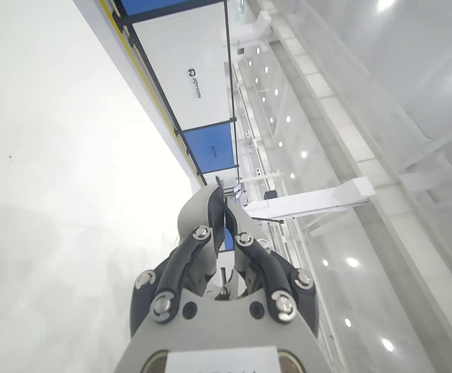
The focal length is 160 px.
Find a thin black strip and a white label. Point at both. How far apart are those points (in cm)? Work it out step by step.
Thin black strip: pixel (231, 119), depth ~ 199.9 cm
White label: pixel (255, 359), depth ~ 4.6 cm
Gap in the image plane ~ 94.9 cm
Depth gap = 199.9 - 4.6 = 195.3 cm
Straight-line distance = sqrt(gap in the image plane**2 + depth gap**2) = sqrt(94.9**2 + 195.3**2) = 217.1 cm
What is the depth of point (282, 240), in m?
4.75
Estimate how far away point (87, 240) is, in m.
0.21
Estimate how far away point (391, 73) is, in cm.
244.9
